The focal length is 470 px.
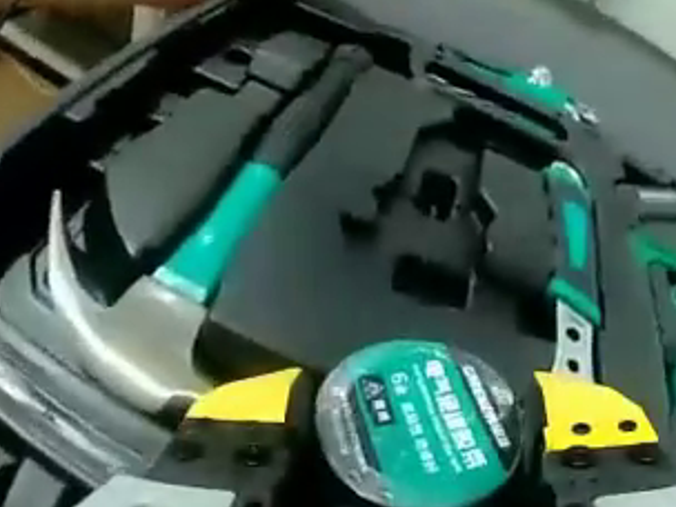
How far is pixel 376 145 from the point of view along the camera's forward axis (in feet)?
0.687

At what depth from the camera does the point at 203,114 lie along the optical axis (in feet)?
0.634

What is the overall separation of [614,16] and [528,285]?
731 millimetres

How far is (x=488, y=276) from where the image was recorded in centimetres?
18.6

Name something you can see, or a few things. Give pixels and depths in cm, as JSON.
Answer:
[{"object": "green-handled screwdriver", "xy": [570, 263], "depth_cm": 19.5}, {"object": "round green-labelled tape roll", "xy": [428, 414], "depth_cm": 9.8}, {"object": "open black toolbox", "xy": [27, 187], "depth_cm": 15.2}]

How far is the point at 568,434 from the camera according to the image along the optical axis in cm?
7.9

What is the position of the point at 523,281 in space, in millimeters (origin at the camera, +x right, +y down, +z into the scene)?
(75, 13, 184)

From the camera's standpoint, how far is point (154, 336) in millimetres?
132

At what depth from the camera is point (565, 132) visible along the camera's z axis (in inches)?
10.75

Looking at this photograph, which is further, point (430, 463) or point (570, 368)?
point (570, 368)

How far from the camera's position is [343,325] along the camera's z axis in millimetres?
150

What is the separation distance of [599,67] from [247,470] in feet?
1.929

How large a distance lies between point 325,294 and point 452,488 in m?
0.081

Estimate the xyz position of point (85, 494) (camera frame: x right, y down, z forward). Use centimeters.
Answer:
(-6.7, 6.5, 9.8)

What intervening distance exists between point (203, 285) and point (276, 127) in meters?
0.088

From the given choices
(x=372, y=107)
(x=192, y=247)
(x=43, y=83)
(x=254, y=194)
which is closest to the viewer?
(x=192, y=247)

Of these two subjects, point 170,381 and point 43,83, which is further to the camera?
point 43,83

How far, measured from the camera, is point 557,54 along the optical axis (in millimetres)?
454
